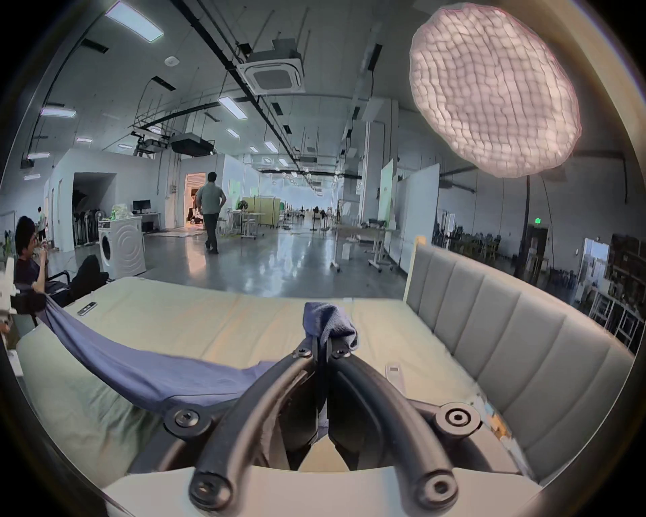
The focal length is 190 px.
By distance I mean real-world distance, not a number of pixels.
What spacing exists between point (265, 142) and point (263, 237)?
151.77 inches

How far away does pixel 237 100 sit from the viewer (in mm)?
3172

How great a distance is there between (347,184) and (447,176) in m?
4.584

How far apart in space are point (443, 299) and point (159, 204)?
8266mm

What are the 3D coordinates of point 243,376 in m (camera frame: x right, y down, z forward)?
(-0.226, 0.332, 0.443)

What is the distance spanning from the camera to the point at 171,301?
75.9cm

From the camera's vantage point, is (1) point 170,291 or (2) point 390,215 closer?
(1) point 170,291

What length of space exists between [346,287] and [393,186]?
2.402 m

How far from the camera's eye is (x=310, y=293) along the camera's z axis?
2.215 meters

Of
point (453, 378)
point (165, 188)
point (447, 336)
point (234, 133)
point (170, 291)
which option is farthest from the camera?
point (234, 133)

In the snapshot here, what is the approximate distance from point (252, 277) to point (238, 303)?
1794 millimetres

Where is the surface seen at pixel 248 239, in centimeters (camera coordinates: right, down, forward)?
(-214.8, -56.3, 519.0)

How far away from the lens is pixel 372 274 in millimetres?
3027

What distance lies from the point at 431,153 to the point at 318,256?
6354mm

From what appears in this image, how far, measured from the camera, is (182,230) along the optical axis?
568.8 cm

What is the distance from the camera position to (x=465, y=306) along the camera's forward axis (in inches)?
20.84

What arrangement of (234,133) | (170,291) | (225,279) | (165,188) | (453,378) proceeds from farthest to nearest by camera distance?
(234,133) > (165,188) > (225,279) > (170,291) > (453,378)

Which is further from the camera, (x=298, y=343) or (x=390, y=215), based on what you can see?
(x=390, y=215)

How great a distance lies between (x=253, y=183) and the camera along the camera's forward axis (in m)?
6.718

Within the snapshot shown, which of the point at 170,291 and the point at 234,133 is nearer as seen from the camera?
the point at 170,291

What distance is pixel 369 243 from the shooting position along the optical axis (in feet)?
19.129

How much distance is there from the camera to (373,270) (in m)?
3.282

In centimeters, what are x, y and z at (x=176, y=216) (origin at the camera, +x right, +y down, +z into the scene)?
(-576.3, -167.5, 598.1)
